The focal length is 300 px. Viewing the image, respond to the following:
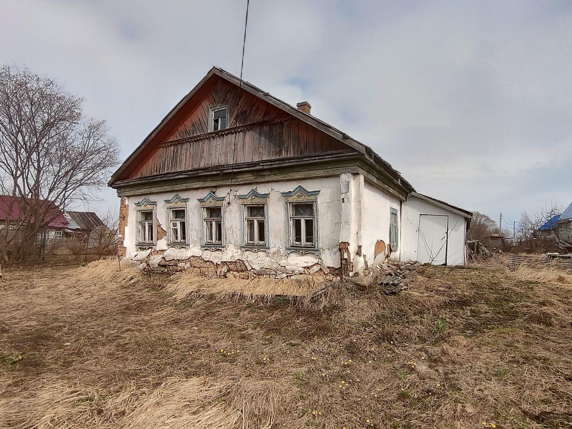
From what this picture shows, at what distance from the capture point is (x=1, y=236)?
1473cm

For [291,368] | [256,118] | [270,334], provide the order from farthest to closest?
[256,118] → [270,334] → [291,368]

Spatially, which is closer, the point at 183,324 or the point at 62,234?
the point at 183,324

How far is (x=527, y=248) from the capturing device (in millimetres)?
17641

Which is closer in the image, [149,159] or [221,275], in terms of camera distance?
[221,275]

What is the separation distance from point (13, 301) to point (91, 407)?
274 inches

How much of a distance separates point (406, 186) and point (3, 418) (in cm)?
1138

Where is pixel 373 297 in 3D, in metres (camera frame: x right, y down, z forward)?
(1.85, 1.76, 6.30)

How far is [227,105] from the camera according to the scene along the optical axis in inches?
368

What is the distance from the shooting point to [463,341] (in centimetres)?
451

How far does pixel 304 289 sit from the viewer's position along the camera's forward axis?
695 cm

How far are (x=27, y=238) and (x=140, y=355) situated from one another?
51.5ft

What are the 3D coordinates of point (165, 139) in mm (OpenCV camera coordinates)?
(-4356, -2722, 10750)

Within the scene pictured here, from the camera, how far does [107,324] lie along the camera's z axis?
6105mm

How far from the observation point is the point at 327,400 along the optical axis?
3.25 metres

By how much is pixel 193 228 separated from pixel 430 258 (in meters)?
8.87

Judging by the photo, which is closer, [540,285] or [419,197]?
[540,285]

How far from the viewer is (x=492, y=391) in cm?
324

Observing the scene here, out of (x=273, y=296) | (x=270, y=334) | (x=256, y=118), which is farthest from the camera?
(x=256, y=118)

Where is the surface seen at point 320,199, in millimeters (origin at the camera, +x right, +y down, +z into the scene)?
(875, -382, 7492)

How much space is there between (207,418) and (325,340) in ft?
8.14

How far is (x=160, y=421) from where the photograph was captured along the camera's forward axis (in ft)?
9.42

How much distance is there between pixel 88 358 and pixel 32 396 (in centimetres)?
107
